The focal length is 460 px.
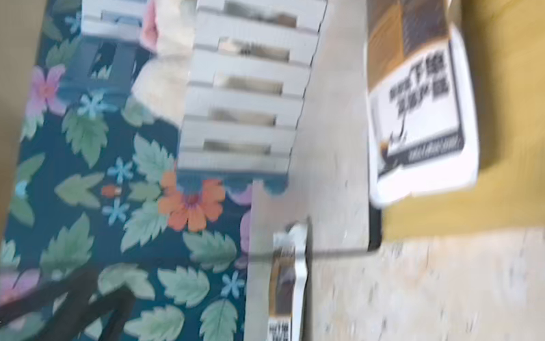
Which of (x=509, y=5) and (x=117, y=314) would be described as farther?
(x=117, y=314)

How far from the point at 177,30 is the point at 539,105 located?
1.373 feet

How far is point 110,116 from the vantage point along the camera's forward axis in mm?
783

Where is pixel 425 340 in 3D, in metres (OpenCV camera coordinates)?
(0.070, 0.073, 0.207)

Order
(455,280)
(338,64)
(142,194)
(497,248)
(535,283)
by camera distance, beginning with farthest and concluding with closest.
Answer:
(142,194)
(338,64)
(455,280)
(497,248)
(535,283)

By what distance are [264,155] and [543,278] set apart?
0.36 m

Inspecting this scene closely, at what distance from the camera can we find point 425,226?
207mm

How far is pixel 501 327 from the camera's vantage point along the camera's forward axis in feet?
0.51

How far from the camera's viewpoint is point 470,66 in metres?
0.17

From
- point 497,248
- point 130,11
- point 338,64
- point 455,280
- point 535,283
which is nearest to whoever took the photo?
point 535,283

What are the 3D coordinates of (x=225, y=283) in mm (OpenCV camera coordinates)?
(-59, 158, 783)

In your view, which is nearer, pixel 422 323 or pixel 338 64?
pixel 422 323

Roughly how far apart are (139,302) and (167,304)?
35mm

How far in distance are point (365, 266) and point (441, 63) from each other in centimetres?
14.9

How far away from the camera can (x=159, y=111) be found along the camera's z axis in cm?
53.3

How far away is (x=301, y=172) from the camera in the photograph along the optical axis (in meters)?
0.41

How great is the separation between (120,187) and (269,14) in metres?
0.45

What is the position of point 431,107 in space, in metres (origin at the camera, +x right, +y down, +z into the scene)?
(0.059, -0.021, 0.163)

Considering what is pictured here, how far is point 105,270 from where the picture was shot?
29.77 inches

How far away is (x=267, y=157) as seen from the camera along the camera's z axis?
479 millimetres

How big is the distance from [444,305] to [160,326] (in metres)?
0.63

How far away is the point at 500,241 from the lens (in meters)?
0.15
